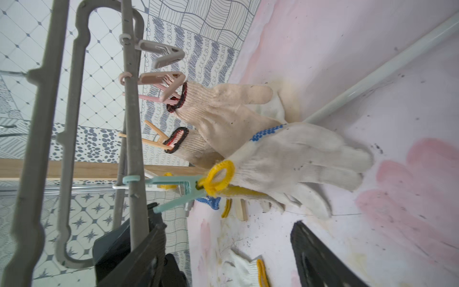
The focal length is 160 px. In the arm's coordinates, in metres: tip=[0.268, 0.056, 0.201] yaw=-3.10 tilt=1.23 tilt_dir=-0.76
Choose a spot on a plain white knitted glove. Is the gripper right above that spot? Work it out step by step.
Plain white knitted glove: pixel (294, 153)
Going straight down, the gripper lands at: (380, 214)
Gap right in the image ≈ -0.033 m
Gap up in the image ≈ 0.061 m
Image right, in the arm's axes = (cos(yaw), sin(yaw)) = (cos(-3.10), sin(-3.10)) = (-0.999, -0.042)
Image up, in the arm's axes = (-sin(yaw), cos(yaw)) = (0.042, -0.999)
Move = gap right × image right + gap up × image up = -0.033 × (-0.999, -0.042) + 0.061 × (0.042, -0.999) = (0.036, -0.060) m
New position = tip + move = (0.268, 0.056) + (0.036, -0.060) = (0.304, -0.004) m
Distance to move = √(0.036² + (-0.060)²) = 0.070 m
Lined up (within 0.02 m)? 0.070 ≥ 0.02, so no
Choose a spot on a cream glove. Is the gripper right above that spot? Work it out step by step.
Cream glove: pixel (214, 109)
Going straight down, the gripper lands at: (380, 214)
Gap right in the image ≈ -0.089 m
Gap up in the image ≈ 0.120 m
Image right, in the arm's axes = (cos(yaw), sin(yaw)) = (cos(-3.10), sin(-3.10)) = (-0.999, -0.042)
Image up, in the arm's axes = (-sin(yaw), cos(yaw)) = (0.042, -0.999)
Move = gap right × image right + gap up × image up = -0.089 × (-0.999, -0.042) + 0.120 × (0.042, -0.999) = (0.094, -0.116) m
New position = tip + move = (0.268, 0.056) + (0.094, -0.116) = (0.362, -0.060) m
Distance to move = √(0.094² + (-0.116)²) = 0.149 m
Lined up (within 0.02 m)? 0.149 ≥ 0.02, so no
